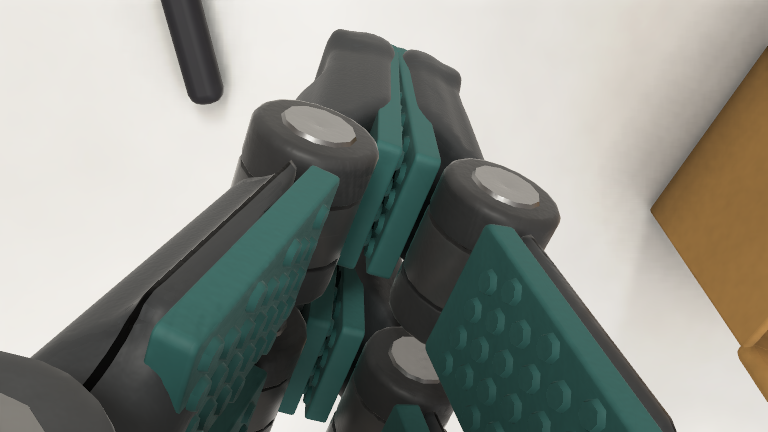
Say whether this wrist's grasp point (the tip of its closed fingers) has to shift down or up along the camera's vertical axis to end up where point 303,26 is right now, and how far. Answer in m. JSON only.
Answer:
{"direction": "up", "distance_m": 0.090}

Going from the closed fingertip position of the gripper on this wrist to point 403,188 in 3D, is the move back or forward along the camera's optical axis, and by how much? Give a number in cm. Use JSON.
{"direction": "back", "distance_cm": 3.5}

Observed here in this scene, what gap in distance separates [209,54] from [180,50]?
0.044 feet

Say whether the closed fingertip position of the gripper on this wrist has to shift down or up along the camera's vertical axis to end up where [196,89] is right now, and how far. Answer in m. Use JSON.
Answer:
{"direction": "up", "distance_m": 0.059}

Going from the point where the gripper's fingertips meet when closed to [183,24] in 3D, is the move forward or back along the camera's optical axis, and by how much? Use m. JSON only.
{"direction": "forward", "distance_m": 0.205}

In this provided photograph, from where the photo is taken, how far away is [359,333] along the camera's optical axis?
0.350ft

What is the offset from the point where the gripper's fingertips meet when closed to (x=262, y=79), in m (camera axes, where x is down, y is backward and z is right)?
(-0.067, -0.236, -0.056)

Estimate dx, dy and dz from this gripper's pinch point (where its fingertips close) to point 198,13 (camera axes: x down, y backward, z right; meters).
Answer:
(-0.092, -0.206, -0.081)

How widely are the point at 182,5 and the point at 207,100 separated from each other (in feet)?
0.154

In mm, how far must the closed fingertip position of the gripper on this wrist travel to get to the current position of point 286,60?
247

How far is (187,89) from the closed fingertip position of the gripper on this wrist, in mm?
249

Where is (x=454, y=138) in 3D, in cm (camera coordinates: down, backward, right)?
(-1.1, -10.0, 1.0)

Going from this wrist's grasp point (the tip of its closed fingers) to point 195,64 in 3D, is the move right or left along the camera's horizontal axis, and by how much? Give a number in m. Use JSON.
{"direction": "left", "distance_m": 0.085}

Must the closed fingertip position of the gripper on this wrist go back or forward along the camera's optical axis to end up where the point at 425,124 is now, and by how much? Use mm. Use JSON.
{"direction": "back", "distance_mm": 27}

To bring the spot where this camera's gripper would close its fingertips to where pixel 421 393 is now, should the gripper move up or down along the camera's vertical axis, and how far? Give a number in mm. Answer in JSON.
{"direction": "down", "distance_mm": 27}

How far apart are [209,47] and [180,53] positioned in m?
0.014

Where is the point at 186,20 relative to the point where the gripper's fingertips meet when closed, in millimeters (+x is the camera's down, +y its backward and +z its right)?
(-88, -204, -86)

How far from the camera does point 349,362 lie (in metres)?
0.109

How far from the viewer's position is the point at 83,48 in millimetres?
355

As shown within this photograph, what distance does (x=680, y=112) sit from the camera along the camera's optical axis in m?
0.377
